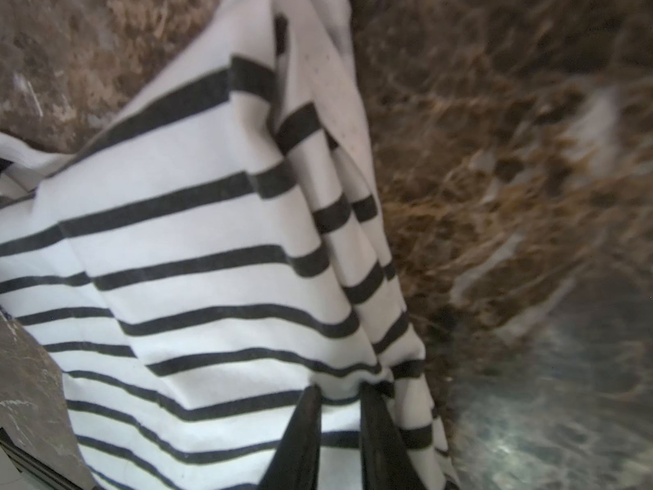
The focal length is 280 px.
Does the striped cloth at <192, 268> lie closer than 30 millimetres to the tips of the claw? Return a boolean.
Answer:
False
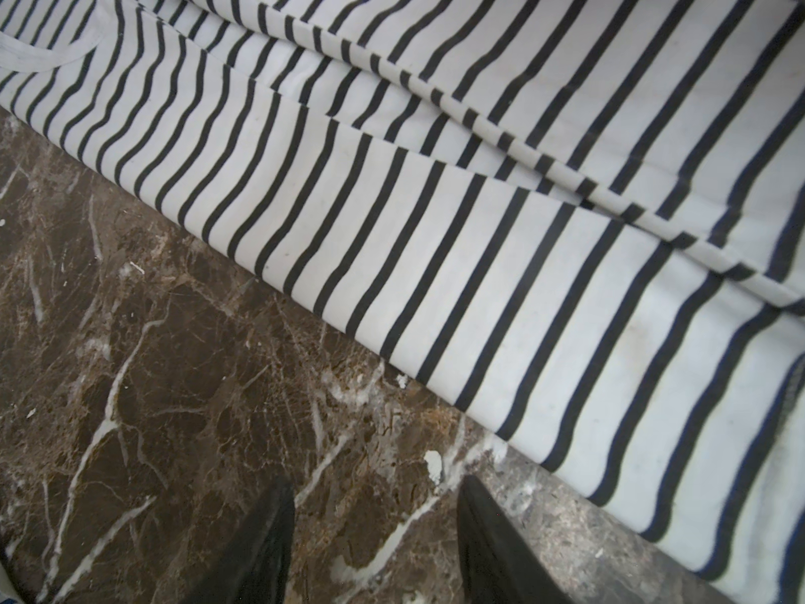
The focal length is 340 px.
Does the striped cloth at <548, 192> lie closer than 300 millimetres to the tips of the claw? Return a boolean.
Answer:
True
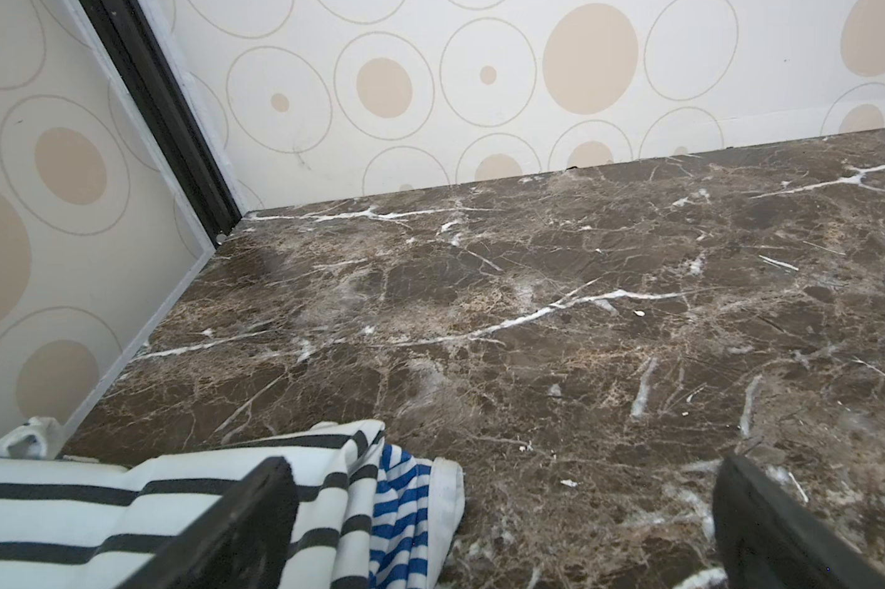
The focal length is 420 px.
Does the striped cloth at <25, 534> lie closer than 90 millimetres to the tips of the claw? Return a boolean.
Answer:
False
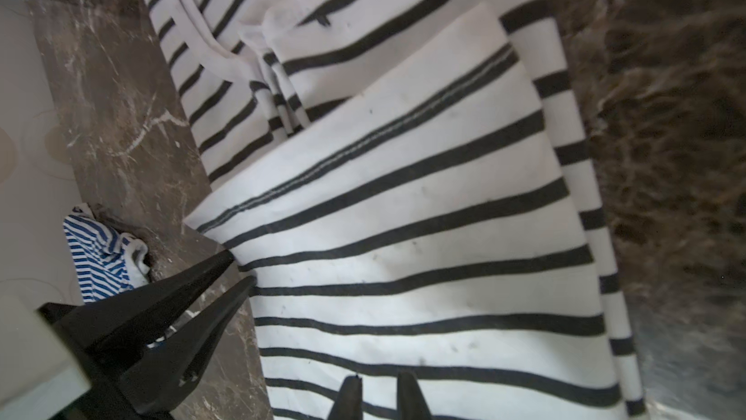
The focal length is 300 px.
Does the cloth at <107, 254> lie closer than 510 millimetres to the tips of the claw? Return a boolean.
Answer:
True
